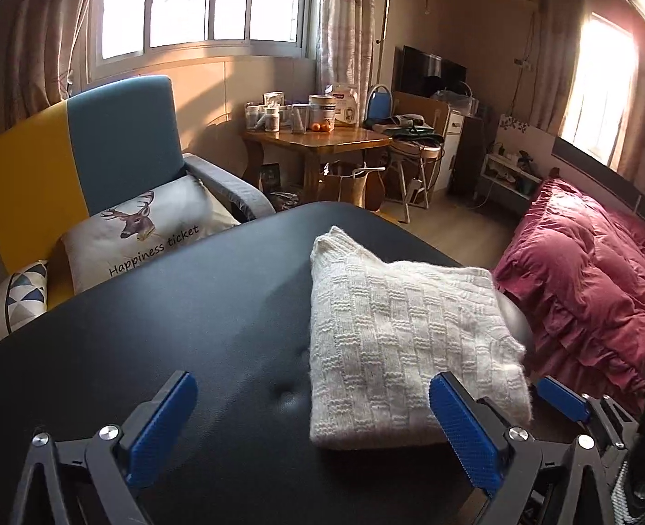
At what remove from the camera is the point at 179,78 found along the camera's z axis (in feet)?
2.967

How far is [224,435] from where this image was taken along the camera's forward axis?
229 mm

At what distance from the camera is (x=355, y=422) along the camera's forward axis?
20.6cm

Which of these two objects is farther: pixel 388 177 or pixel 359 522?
pixel 388 177

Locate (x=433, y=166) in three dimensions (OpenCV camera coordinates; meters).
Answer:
(0.746, -0.653, 1.723)

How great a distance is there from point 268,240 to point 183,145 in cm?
93.0

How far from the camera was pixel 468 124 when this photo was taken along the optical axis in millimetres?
1968

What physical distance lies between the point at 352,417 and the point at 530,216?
1.163m

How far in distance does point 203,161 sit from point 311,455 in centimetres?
93.9

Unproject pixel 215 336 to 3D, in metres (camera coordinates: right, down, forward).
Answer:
(-0.134, 0.091, 0.326)

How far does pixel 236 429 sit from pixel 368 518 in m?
0.158

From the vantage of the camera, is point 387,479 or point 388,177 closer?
point 387,479

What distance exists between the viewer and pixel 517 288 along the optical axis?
2.120ft

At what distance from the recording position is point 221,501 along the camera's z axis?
0.569ft

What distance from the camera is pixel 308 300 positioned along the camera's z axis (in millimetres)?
390

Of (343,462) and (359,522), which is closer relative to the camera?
(359,522)

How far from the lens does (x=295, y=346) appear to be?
32.7 centimetres

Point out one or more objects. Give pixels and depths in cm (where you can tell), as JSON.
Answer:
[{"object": "red quilt", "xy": [588, 279]}, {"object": "wooden side table", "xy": [313, 141], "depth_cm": 103.5}, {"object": "cream knitted sweater", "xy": [399, 333], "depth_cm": 25.7}, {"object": "deer cushion", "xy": [144, 232], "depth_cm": 65.0}, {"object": "black padded table", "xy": [175, 325], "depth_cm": 33.3}]
